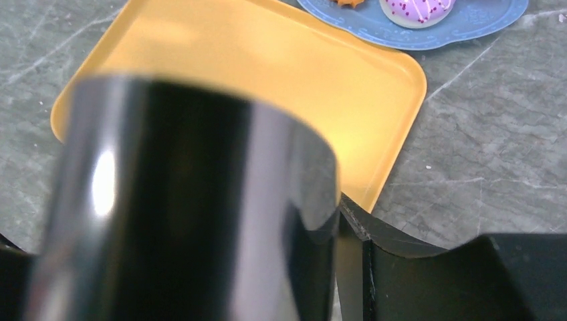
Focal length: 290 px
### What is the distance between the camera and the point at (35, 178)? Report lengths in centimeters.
27.5 cm

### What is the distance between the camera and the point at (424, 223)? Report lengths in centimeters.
24.5 cm

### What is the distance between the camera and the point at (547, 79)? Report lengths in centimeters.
26.6 cm

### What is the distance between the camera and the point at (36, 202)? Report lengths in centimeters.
27.0 cm

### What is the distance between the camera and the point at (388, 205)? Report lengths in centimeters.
25.0 cm

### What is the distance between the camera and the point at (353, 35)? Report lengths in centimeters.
28.1 cm

